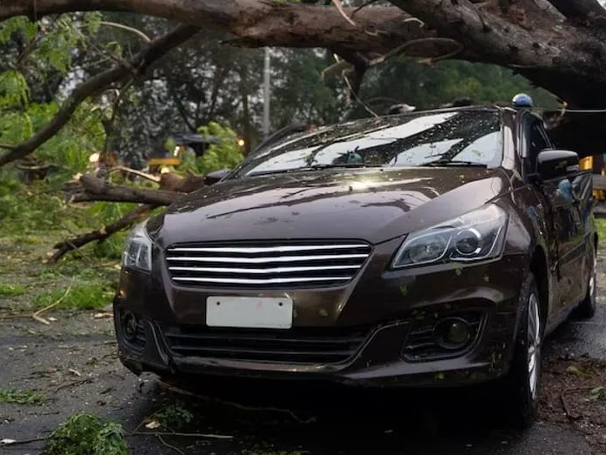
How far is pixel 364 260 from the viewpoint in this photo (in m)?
3.57

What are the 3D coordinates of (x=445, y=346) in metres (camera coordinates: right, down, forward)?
(0.55, 0.46, 3.60)

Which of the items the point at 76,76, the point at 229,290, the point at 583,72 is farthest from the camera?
the point at 76,76

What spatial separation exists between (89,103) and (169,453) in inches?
304

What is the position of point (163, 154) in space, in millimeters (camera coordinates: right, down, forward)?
(-5039, -2646, 32997)

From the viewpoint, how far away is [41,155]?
36.9ft

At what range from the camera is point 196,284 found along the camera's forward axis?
3.77 meters

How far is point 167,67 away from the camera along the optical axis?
31.0m

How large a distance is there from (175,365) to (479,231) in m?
1.36

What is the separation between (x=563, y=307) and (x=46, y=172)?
827 cm

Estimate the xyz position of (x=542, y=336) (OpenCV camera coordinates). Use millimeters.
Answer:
(1114, 505, 4356)

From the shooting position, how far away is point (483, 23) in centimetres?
605

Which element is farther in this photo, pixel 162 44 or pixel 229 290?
pixel 162 44

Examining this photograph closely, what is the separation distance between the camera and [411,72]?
38530mm

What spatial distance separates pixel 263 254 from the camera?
3.68 meters

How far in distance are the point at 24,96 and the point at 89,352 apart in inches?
274

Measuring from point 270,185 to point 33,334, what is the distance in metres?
2.62

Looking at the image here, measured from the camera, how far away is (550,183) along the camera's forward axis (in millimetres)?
5124

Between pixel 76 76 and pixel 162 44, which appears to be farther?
pixel 76 76

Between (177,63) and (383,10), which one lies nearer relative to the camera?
(383,10)

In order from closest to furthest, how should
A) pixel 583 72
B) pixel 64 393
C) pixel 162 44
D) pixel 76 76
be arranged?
pixel 64 393 → pixel 583 72 → pixel 162 44 → pixel 76 76

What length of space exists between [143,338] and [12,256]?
714 cm

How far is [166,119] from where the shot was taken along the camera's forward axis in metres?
34.2
